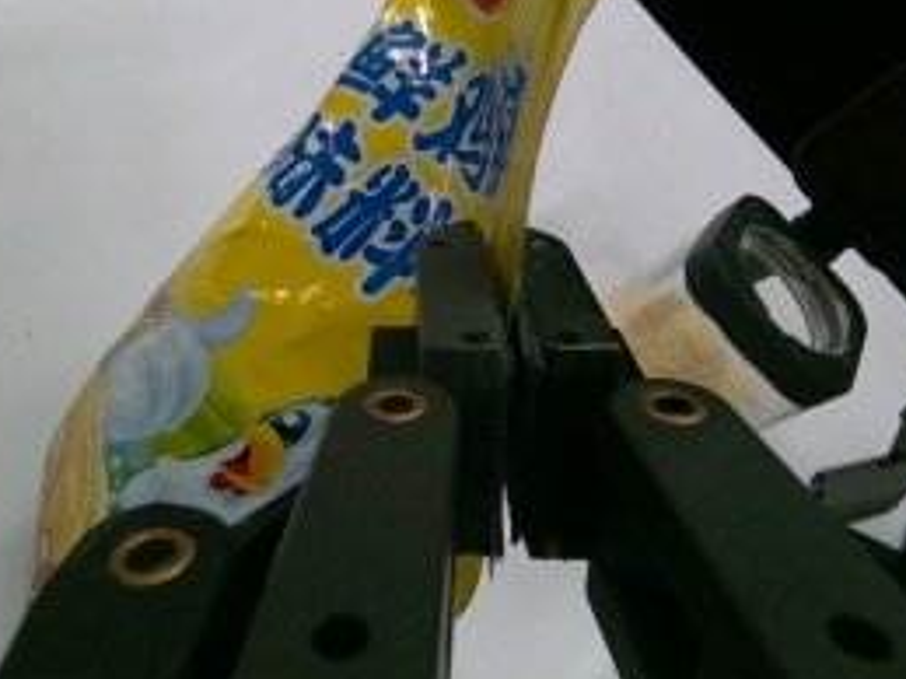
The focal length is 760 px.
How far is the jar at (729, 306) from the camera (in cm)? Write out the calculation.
Physical span: about 7.1 cm
Edges: (686, 246), (802, 408)
Span in the image = sqrt((802 - 686)^2 + (408 - 246)^2) = 199 px
Distance from the camera = focal length * physical span / span in the image = 760 * 7.1 / 199 = 27.1 cm
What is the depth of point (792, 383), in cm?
27.0
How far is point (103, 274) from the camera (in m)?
0.236
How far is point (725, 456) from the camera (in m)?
0.066
